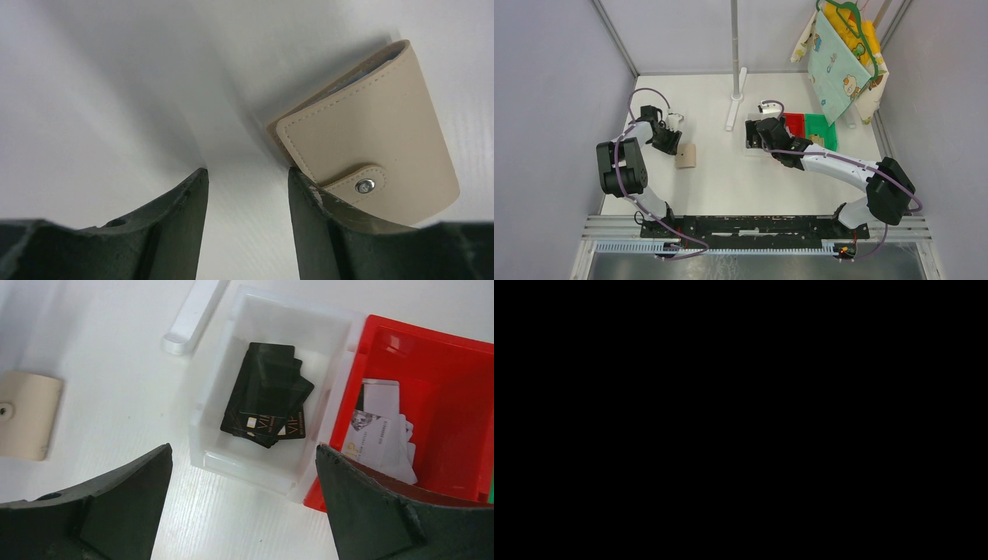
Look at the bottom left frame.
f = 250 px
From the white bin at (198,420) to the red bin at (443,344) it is 21.9 cm.
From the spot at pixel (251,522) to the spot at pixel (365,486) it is 21.3 cm.
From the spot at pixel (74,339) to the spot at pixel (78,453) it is 15.3 cm.
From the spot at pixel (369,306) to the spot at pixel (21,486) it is 48.4 cm.
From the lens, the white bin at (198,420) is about 22.1 cm away.
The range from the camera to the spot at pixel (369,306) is 30.1 cm.
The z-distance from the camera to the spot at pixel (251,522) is 27.8 cm.
